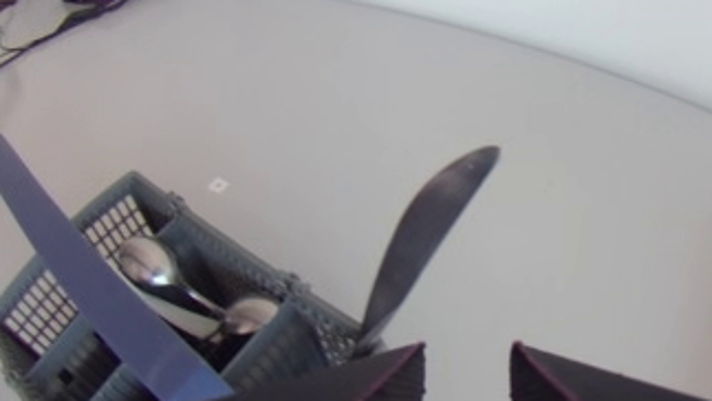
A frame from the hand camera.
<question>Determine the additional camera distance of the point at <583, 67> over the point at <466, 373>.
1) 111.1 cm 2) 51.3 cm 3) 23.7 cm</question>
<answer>3</answer>
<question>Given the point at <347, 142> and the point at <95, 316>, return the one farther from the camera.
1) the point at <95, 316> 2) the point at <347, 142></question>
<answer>2</answer>
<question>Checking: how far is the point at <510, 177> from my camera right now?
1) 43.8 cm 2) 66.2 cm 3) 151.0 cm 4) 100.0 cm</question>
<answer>1</answer>
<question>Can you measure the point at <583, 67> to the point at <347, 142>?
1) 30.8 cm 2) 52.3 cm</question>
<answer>1</answer>
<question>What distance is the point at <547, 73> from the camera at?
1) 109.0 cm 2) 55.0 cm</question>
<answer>2</answer>
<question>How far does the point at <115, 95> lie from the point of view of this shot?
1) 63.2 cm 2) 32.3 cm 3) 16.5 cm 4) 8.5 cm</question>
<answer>1</answer>
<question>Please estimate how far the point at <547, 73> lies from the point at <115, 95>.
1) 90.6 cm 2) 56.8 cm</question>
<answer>2</answer>
